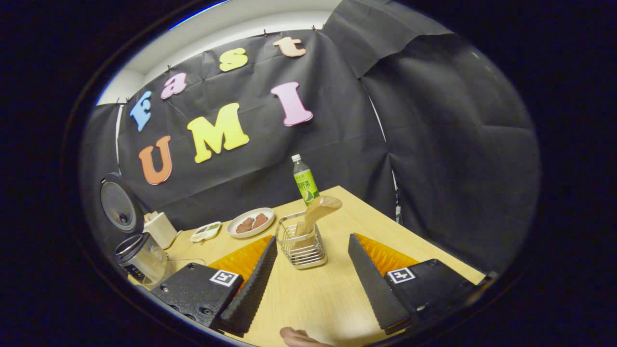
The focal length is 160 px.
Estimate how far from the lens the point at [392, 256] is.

approx. 9.3 centimetres

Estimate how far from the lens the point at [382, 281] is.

approx. 6.5 centimetres

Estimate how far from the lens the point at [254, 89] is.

approx. 73.9 centimetres

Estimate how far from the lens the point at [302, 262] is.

approx. 26.6 centimetres

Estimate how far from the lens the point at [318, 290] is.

approx. 20.0 centimetres

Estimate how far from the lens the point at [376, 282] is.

approx. 7.0 centimetres

